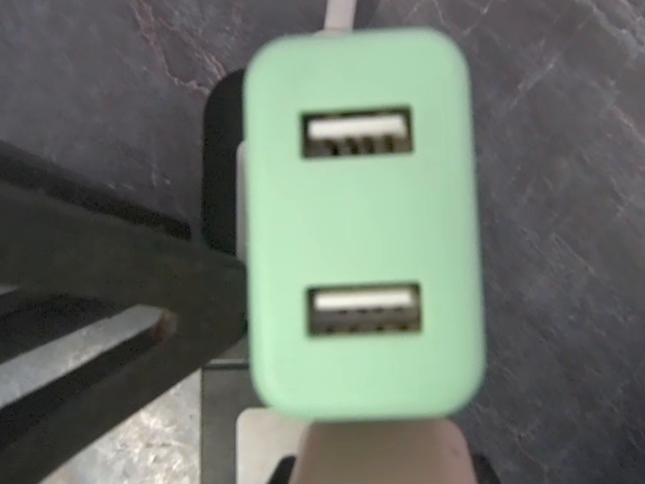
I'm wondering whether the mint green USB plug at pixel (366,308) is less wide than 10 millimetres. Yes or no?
no
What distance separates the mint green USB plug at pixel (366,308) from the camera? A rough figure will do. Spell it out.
fifty-six millimetres
